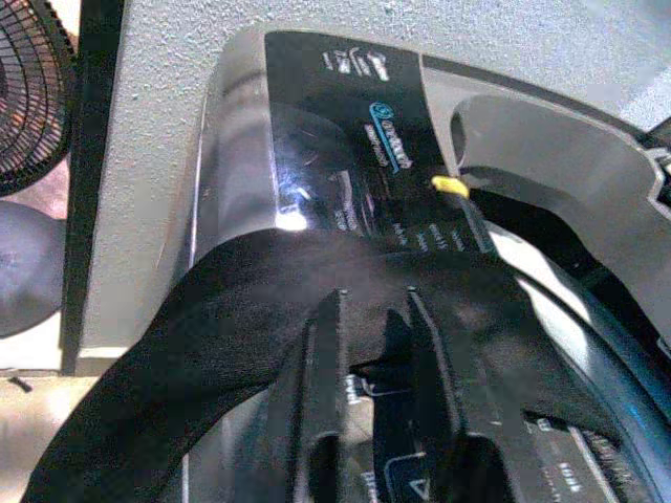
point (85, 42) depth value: 36.9 cm
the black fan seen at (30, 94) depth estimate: 51.8 cm
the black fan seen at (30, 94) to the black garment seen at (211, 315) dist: 56.5 cm
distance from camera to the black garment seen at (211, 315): 11.6 cm
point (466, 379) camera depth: 7.6 cm
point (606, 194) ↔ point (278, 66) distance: 31.5 cm
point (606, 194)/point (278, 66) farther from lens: Point (606, 194)
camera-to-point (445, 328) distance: 9.0 cm
